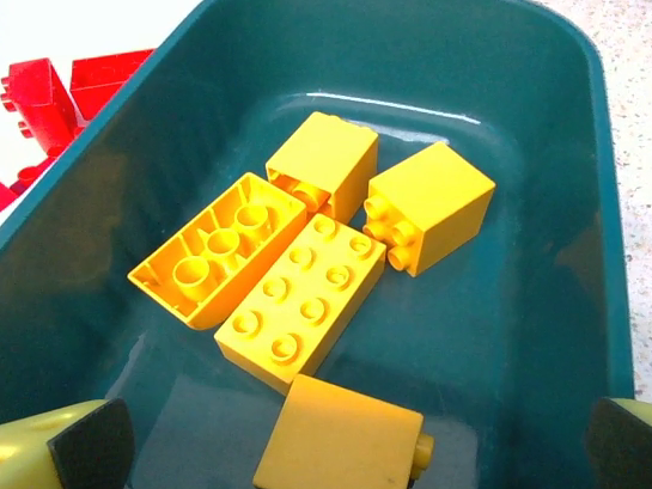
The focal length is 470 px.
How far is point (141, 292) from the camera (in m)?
0.182
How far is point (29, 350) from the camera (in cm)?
13.4
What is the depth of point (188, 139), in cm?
20.1
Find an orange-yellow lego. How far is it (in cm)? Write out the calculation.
Position in the image: (209, 264)
Opposite edges: (165, 308), (282, 191)
Apparent size = sqrt((282 - 165)**2 + (308 - 191)**2) = 165 px
Physical size ~ 6.2 cm
Distance from the camera = focal length * physical size / apparent size = 470 * 6.2 / 165 = 17.7 cm
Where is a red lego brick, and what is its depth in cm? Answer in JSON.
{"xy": [98, 78], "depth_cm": 25.2}
